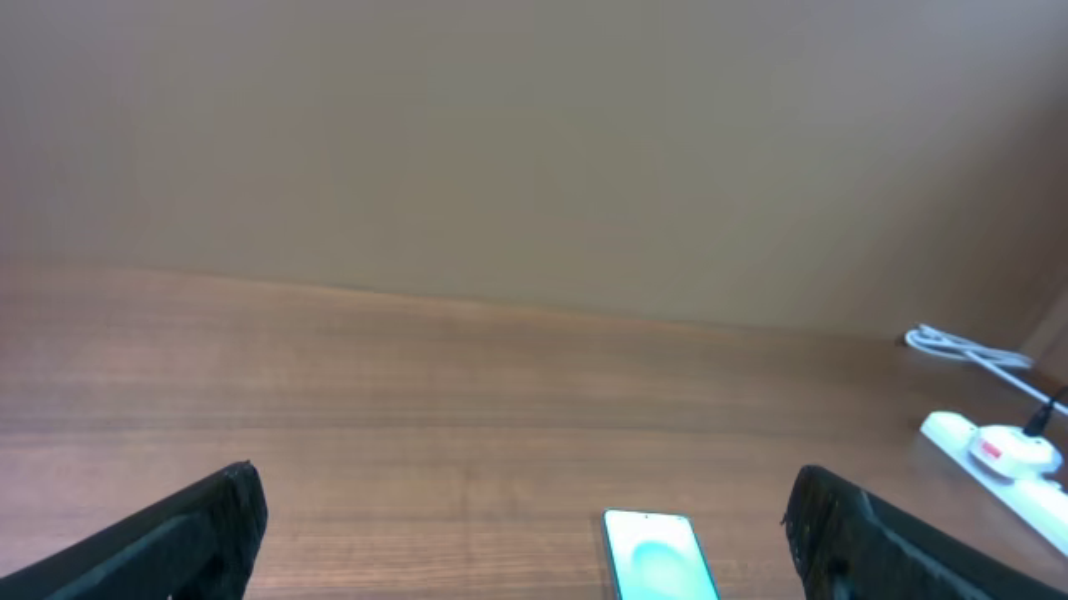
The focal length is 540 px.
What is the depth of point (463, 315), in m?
0.632
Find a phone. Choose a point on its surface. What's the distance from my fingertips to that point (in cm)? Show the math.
Where the fingertips would meet: at (529, 492), depth: about 9.5 cm
Phone: at (661, 569), depth: about 36.5 cm
Forward = object depth - fingertip depth = 36.5 - 9.5 = 27.0 cm
Right of the fingertips: about 8.7 cm
Down from the fingertips: about 14.8 cm
Distance = sqrt(forward^2 + right^2 + down^2) = sqrt(27.0^2 + 8.7^2 + 14.8^2) = 32.0 cm
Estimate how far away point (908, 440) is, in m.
0.587
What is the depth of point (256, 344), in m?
0.504
